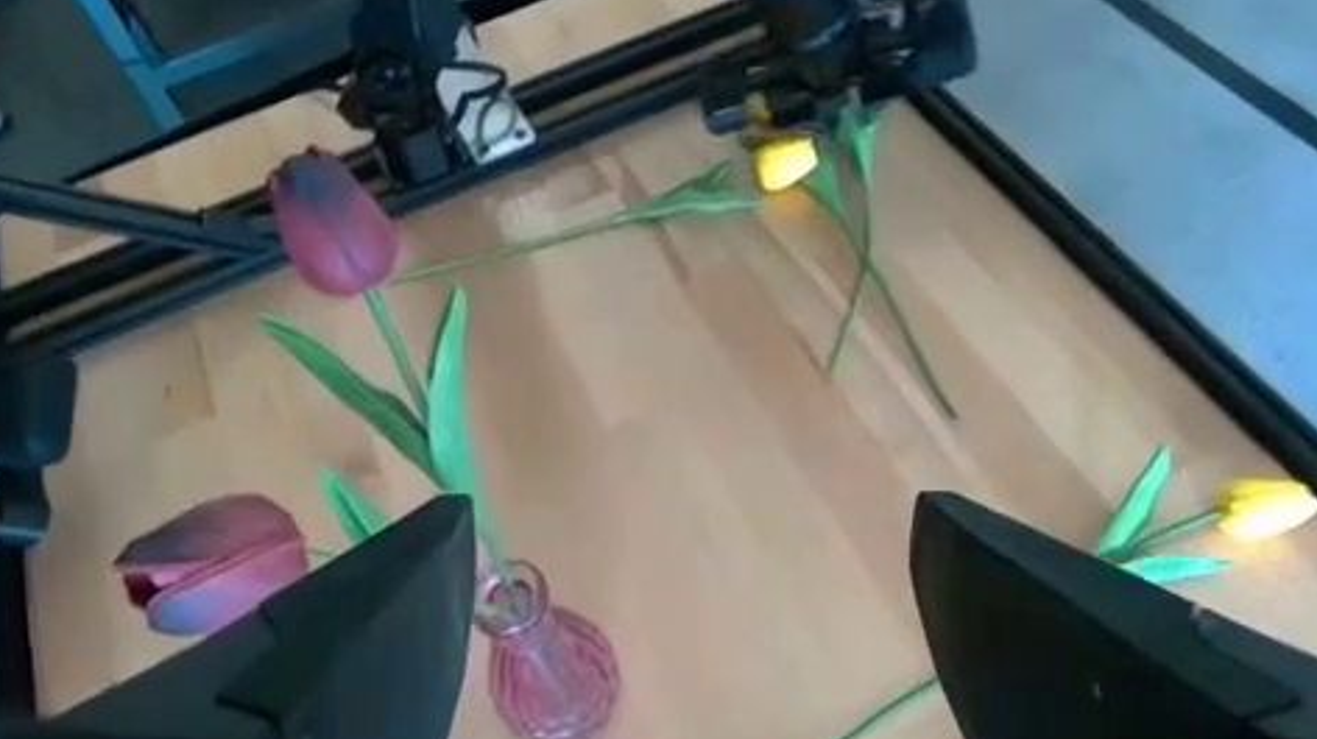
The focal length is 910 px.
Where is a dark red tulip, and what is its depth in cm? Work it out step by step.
Location: (339, 232)
Edge pixels: (282, 166), (375, 285)
Span in the image = sqrt((375 - 282)**2 + (285 - 166)**2) = 151 px
Physical span ~ 4.4 cm
Distance = focal length * physical span / span in the image = 910 * 4.4 / 151 = 26.5 cm
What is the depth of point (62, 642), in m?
0.562
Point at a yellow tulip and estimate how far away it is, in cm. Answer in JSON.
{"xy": [1268, 506], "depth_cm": 48.3}
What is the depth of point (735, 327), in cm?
62.2
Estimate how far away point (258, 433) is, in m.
0.625
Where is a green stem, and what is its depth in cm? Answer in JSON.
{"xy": [902, 701], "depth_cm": 48.1}
